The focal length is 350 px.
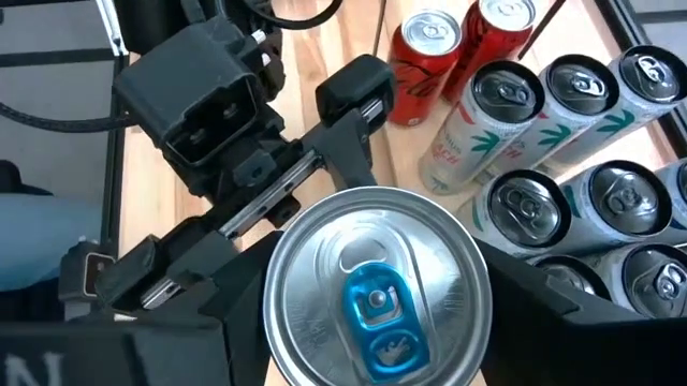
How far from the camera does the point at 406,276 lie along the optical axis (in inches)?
3.12

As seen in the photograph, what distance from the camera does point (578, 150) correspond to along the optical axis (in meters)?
0.328

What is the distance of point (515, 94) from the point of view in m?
0.253

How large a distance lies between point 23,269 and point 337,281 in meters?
0.804

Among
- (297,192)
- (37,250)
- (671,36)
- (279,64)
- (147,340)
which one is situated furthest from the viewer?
(671,36)

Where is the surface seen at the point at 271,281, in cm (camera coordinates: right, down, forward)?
(-1.5, 2.0, 7.7)

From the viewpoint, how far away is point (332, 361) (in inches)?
2.90

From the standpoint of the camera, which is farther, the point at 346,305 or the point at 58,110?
the point at 58,110

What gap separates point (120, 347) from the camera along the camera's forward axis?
40mm

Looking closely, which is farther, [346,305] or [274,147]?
[274,147]

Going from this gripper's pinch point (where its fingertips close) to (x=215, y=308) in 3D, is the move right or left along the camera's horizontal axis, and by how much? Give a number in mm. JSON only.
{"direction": "left", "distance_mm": 33}

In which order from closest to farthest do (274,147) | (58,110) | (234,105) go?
(234,105), (274,147), (58,110)

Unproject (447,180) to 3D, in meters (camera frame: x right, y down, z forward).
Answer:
(0.108, -0.011, 0.351)

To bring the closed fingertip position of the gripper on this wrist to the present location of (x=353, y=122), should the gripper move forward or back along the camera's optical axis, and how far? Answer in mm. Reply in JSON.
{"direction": "forward", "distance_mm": 72}

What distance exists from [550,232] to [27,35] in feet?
7.039

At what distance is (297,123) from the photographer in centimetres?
46.4

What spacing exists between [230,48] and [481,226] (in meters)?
0.183

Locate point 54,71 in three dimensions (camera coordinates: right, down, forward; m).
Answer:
(-1.222, -0.517, 1.479)

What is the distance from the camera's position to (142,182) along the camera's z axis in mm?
429

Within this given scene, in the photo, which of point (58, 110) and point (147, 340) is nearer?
point (147, 340)

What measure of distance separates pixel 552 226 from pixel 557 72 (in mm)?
124

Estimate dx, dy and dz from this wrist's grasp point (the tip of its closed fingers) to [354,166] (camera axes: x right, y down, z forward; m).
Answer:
(-0.003, -0.031, 0.069)

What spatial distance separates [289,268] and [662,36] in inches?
90.42

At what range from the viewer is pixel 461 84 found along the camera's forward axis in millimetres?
384

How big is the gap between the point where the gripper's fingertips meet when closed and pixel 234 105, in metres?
0.094

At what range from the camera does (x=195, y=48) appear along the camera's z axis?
0.145m
